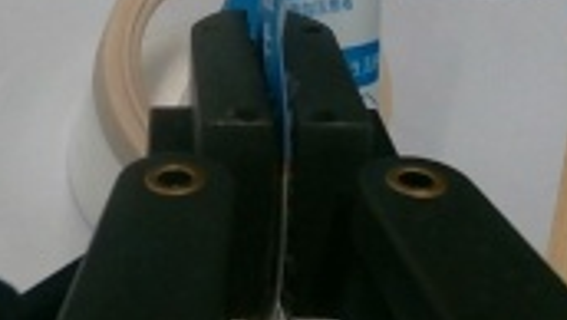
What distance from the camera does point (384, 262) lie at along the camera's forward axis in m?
0.07

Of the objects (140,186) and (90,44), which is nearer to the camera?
(140,186)

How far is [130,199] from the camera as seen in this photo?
0.07 m

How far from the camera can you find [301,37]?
10.8 centimetres

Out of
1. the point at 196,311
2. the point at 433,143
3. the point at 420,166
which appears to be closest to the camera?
the point at 196,311

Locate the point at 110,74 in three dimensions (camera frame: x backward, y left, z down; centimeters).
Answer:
(-17.2, 4.3, -2.1)

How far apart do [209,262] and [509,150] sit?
0.29 metres

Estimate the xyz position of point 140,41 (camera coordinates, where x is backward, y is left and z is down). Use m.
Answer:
(-0.179, 0.037, -0.030)

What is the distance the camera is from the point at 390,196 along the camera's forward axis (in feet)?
0.26

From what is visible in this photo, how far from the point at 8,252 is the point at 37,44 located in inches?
3.13

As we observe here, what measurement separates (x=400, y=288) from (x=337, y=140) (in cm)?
2.2

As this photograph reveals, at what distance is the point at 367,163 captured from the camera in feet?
0.27

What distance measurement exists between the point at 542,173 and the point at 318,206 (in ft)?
0.90

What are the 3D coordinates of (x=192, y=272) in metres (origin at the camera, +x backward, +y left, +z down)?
(-0.065, 0.008, 0.010)

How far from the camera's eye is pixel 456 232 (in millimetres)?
73

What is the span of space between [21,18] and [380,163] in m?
0.22

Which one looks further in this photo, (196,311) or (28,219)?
(28,219)

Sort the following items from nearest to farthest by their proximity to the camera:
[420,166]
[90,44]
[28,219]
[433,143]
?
[420,166]
[28,219]
[90,44]
[433,143]

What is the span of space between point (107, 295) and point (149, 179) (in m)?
0.02

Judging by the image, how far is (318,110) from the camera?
0.09 m

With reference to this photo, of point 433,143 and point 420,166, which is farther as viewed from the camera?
point 433,143

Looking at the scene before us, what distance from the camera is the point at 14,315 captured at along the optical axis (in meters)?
0.06

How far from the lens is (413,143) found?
314 millimetres
